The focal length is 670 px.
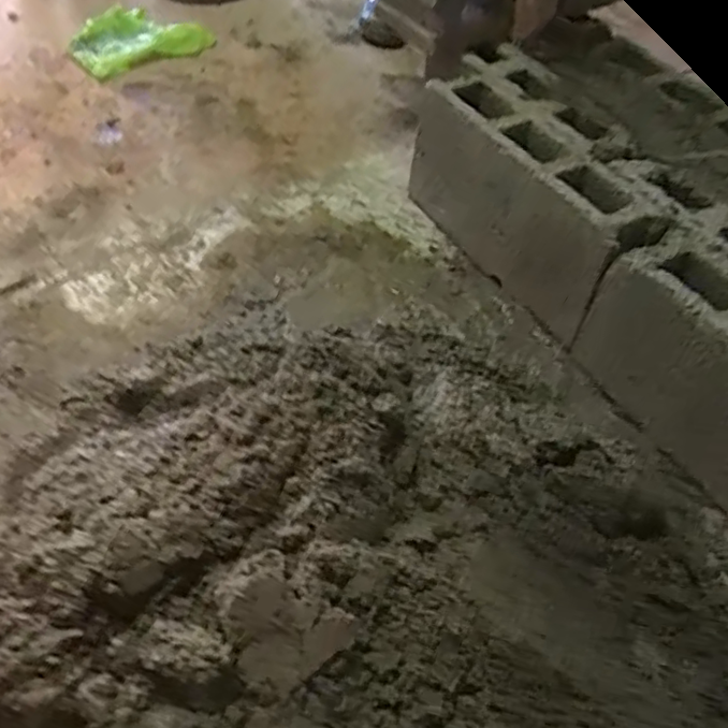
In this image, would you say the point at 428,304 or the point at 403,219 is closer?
the point at 428,304

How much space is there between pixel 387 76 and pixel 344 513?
3.406 ft

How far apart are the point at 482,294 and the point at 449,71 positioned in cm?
37.1

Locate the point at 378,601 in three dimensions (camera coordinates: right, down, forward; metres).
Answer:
(0.012, 0.201, 0.570)

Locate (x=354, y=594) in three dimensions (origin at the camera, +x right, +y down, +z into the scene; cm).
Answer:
(-0.8, 19.1, 56.0)

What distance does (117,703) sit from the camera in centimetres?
53.5

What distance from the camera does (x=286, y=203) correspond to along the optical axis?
1081 millimetres

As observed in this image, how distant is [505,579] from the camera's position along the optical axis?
62.5 cm

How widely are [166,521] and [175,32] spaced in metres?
1.101

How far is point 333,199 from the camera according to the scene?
1.094 m

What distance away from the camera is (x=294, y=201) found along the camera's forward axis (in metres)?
1.083

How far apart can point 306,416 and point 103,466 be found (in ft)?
0.713

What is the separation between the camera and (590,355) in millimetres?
837

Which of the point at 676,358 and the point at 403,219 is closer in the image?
the point at 676,358

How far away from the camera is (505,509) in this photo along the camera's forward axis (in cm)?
65.9

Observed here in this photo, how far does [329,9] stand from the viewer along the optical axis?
1.421 m

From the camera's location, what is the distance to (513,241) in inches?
35.68

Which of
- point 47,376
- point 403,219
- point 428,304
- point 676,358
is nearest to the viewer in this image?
point 676,358

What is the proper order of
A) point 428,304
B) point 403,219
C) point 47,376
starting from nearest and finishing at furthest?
1. point 47,376
2. point 428,304
3. point 403,219

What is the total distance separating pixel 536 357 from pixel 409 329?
170 millimetres

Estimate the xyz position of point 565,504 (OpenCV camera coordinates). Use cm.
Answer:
(20.2, 14.1, 67.6)

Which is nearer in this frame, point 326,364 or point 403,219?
point 326,364

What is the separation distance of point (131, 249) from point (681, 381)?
76.4cm
